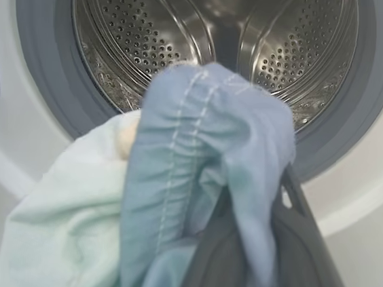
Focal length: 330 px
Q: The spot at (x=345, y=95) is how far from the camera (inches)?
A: 12.6 in
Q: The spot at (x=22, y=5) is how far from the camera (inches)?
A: 10.8 in
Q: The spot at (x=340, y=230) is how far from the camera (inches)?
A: 14.6 in
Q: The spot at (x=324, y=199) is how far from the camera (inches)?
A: 14.5 in
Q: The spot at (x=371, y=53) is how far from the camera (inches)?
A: 10.9 in
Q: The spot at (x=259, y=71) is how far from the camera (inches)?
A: 23.7 in
